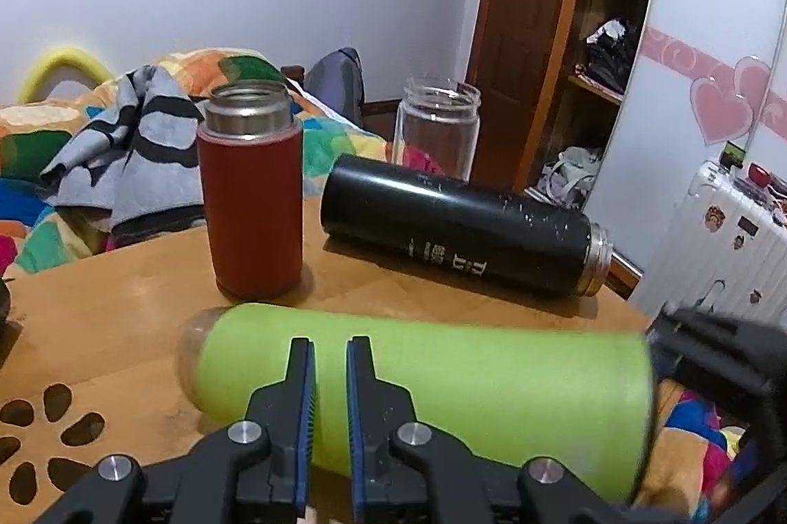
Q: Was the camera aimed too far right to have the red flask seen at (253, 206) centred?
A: Yes
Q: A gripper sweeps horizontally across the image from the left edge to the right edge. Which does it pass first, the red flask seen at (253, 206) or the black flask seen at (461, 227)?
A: The red flask
